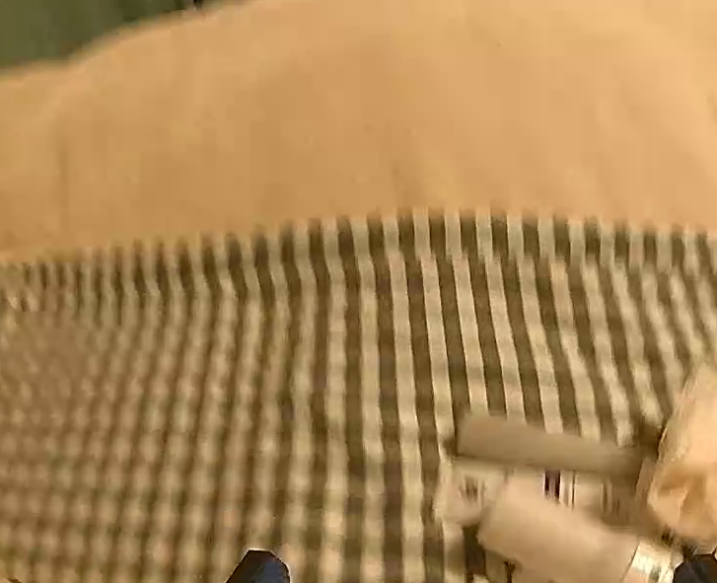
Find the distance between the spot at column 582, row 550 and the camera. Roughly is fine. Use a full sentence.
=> From the lens, the spot at column 582, row 550 is about 8 in away.
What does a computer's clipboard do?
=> It temporarily holds copied or cut content so that it can be pasted somewhere else.
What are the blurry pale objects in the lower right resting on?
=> A checked cloth
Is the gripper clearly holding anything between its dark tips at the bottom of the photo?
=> No, nothing clearly held
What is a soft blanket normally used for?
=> It is normally used to keep someone warm, especially in bed.
